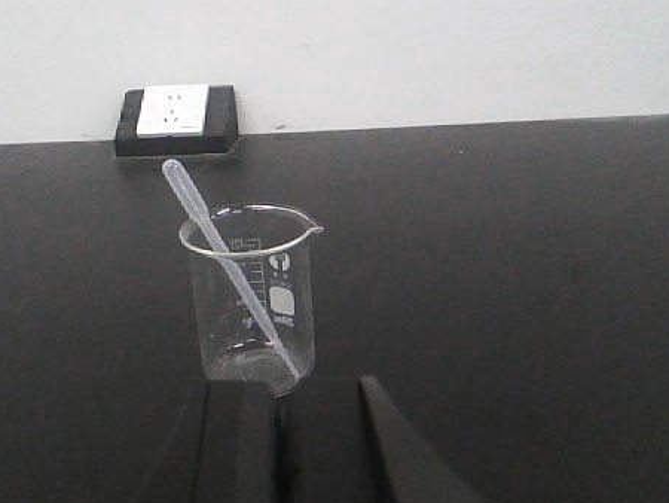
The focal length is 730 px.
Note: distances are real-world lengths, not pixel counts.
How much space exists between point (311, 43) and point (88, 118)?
1.060 ft

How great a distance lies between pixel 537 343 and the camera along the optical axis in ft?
1.535

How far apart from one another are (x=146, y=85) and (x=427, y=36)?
0.372m

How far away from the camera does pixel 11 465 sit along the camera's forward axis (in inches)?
14.71

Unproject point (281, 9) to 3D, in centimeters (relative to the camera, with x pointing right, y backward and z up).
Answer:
(-6.6, -91.5, 30.4)

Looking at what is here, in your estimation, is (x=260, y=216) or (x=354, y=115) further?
(x=354, y=115)

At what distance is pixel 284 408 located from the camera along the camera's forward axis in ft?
0.358

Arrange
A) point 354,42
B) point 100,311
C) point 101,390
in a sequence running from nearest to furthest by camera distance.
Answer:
point 101,390 → point 100,311 → point 354,42

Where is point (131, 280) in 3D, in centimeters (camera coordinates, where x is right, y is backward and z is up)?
(-16.2, -57.6, -2.3)

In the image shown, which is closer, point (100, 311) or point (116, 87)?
point (100, 311)

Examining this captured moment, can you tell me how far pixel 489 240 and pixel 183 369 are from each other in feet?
0.945

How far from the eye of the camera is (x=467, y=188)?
73.6 cm

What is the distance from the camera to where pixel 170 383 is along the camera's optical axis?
43.8cm

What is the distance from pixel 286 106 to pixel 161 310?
1.652 ft

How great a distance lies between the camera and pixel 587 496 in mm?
347

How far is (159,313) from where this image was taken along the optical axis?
52.3 centimetres

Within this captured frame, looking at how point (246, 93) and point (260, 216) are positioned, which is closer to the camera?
point (260, 216)

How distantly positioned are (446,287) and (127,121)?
1.817ft

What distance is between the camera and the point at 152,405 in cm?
41.8

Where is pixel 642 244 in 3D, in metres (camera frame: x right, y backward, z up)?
(0.240, -0.597, 0.006)

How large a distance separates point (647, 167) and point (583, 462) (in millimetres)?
482

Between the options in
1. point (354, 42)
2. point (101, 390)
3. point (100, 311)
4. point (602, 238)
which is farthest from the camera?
point (354, 42)

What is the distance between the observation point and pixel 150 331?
0.498 metres
